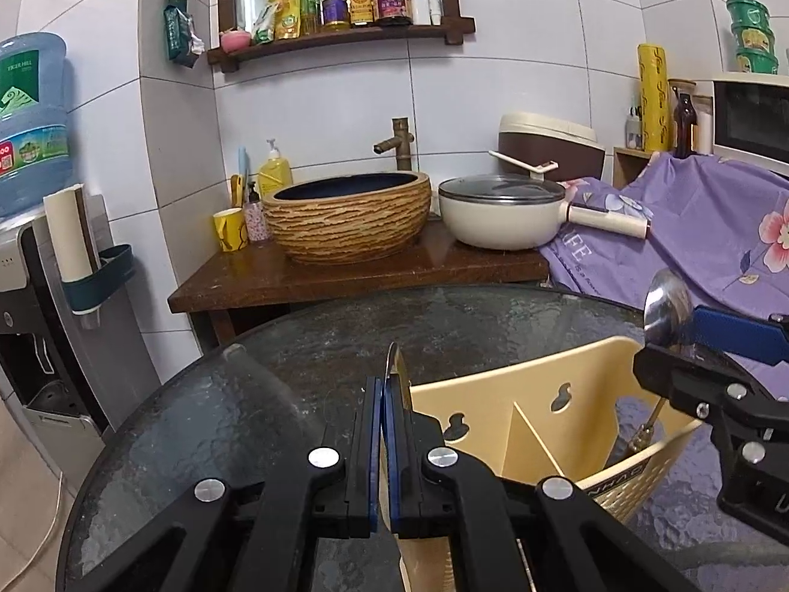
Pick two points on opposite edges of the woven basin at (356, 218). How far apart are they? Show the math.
Physical span ~ 33.1 cm
Edge pixels: (270, 229), (428, 209)
Apparent span = sqrt((428 - 270)**2 + (229 - 209)**2) = 159 px
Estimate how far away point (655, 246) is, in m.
0.585
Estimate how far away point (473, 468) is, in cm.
7.5
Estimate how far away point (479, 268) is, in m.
0.671
